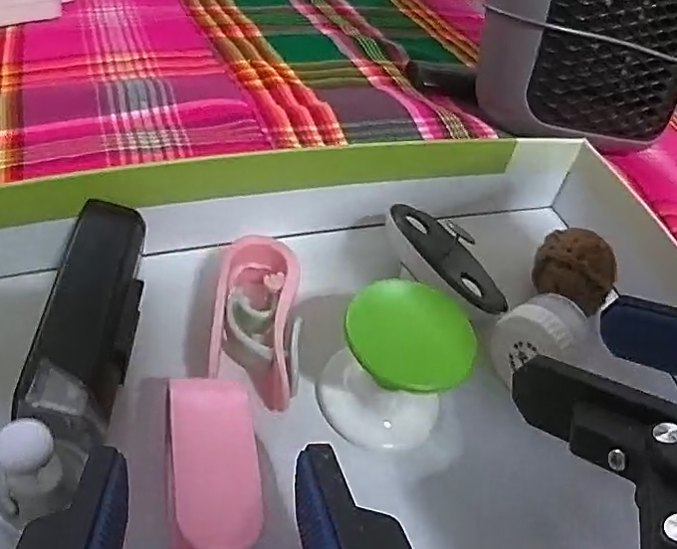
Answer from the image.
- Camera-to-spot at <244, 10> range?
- 33.8 centimetres.
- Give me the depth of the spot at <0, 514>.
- 11.8 centimetres.
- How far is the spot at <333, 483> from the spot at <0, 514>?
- 8.0 centimetres.
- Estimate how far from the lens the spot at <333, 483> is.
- 10.4 centimetres.
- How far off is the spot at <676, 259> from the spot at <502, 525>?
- 11.2 centimetres.
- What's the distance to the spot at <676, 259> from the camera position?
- 19.2 centimetres.
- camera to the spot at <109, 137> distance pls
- 22.3 centimetres.
